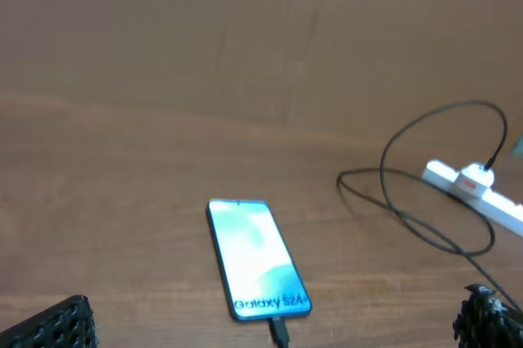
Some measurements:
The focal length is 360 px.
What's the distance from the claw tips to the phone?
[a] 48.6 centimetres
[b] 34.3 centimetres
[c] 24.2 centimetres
[c] 24.2 centimetres
